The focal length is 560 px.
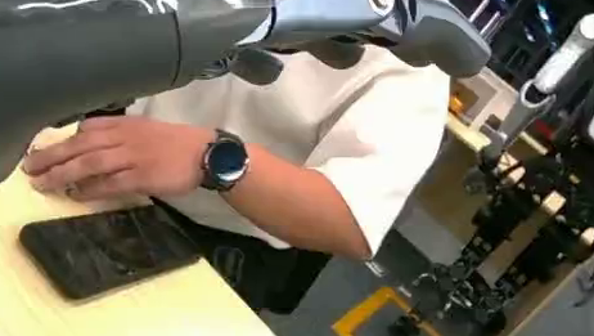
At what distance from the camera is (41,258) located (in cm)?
44.3

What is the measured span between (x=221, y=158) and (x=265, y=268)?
0.431 m

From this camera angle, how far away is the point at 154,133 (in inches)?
21.67

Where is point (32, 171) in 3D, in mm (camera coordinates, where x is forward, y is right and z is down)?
(523, -237, 4)

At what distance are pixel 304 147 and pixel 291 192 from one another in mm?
139

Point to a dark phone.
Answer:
[107, 249]

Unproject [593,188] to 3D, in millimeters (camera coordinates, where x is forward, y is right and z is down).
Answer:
(1809, 1007, 69)

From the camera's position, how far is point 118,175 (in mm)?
529

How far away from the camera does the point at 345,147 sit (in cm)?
65.0

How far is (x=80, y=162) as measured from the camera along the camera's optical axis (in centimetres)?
51.5

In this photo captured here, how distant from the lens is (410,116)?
65.5cm

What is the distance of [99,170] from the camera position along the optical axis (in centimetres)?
51.6

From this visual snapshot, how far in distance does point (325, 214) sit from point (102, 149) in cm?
23.5

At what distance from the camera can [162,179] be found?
540 mm
